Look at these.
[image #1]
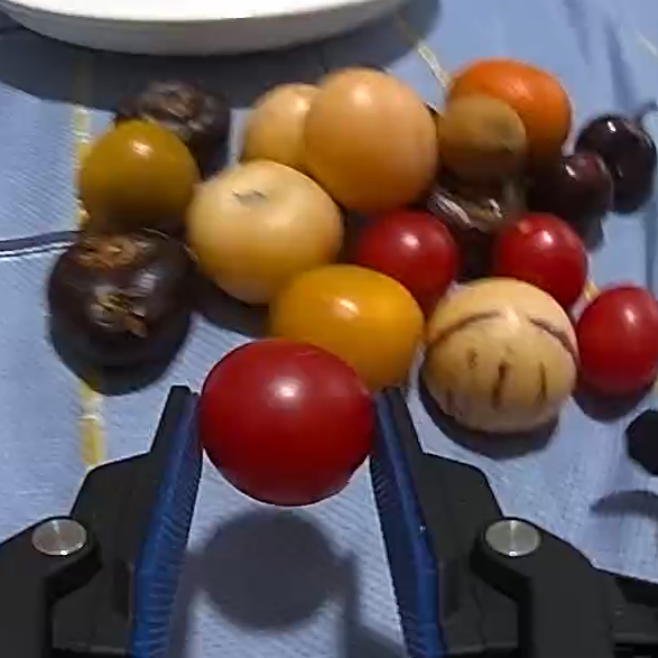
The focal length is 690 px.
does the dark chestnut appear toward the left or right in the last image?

left

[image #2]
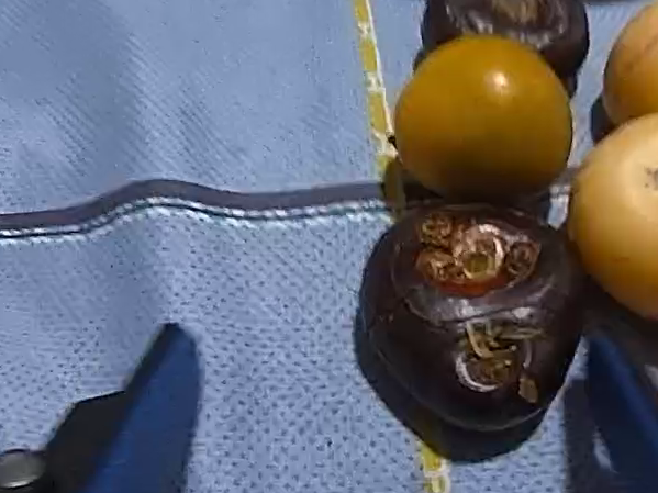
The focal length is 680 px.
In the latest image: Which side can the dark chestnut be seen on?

right

